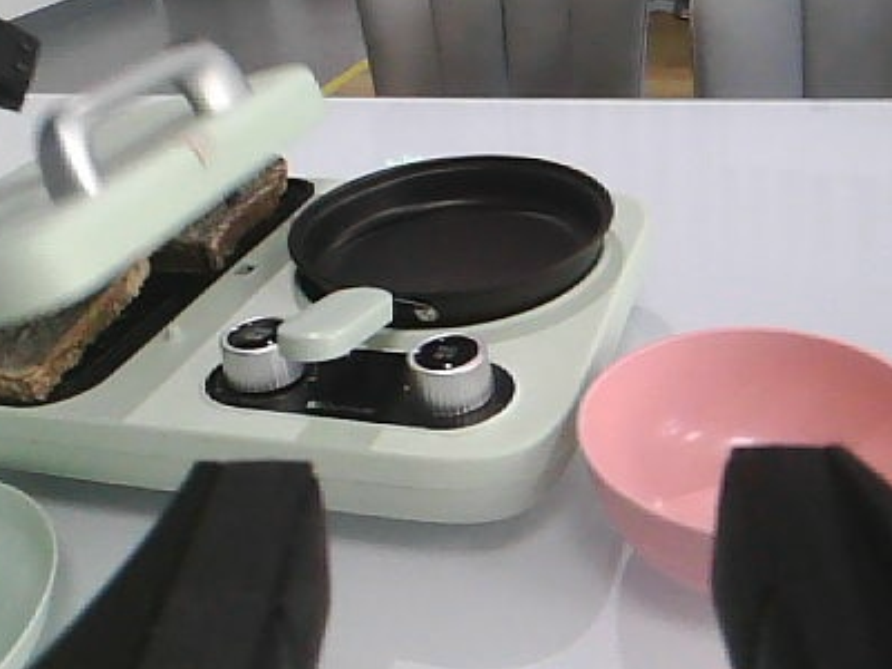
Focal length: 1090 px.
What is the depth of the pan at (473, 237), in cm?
54.3
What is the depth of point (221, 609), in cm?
8.4
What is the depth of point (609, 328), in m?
0.489
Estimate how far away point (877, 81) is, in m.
1.318
